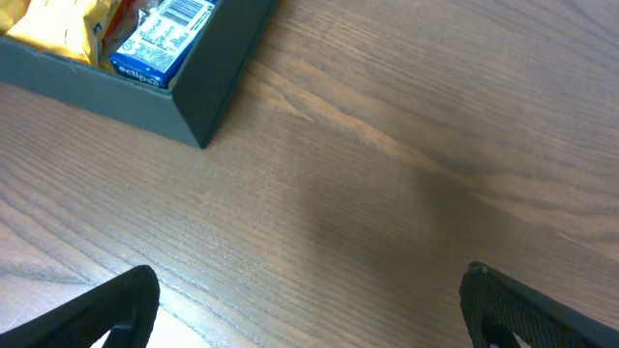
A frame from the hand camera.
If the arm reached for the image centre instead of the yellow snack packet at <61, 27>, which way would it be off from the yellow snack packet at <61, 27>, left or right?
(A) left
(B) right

(B)

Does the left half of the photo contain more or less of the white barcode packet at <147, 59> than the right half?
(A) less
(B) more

(B)

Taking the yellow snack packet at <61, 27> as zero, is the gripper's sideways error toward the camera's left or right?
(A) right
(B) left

(A)

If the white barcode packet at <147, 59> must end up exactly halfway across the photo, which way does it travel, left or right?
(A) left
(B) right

(B)

